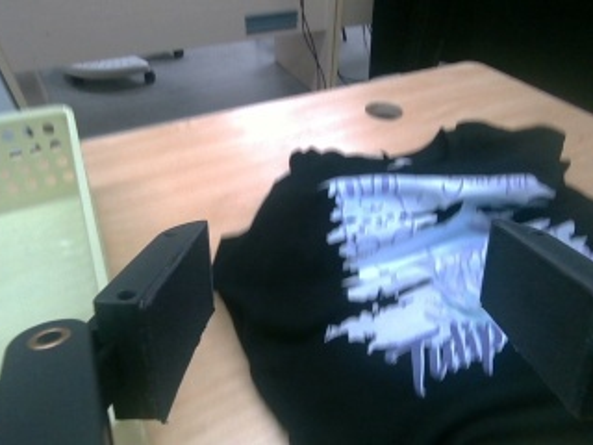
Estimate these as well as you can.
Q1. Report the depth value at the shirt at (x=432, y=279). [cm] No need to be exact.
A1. 31 centimeters.

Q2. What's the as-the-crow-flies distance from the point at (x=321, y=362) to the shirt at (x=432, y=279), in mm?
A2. 117 millimeters.

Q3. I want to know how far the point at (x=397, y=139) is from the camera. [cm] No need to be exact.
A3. 47 centimeters.

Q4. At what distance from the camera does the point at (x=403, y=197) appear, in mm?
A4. 323 millimeters.

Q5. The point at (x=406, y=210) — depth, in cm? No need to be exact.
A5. 32 centimeters.

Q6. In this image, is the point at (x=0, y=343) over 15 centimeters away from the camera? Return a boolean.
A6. True

